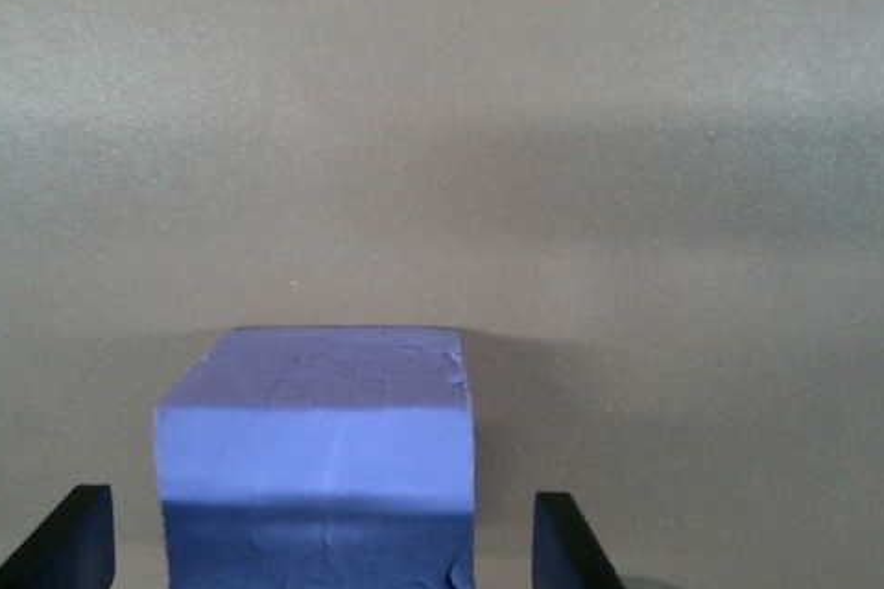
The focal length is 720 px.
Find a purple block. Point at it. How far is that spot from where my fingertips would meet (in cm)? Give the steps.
Where the fingertips would meet: pixel (324, 527), depth ~ 16.4 cm
Purple block: pixel (316, 447), depth ~ 12.8 cm
Ahead = object depth - fingertip depth = 12.8 - 16.4 = -3.6 cm
Right of the fingertips ~ 0.1 cm
Down from the fingertips ~ -2.8 cm
Total distance = sqrt(ahead**2 + right**2 + down**2) = sqrt((-3.6)**2 + 0.1**2 + (-2.8)**2) = 4.6 cm
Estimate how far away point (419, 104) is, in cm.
17.4
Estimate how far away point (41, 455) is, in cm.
19.8
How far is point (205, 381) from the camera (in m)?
0.144
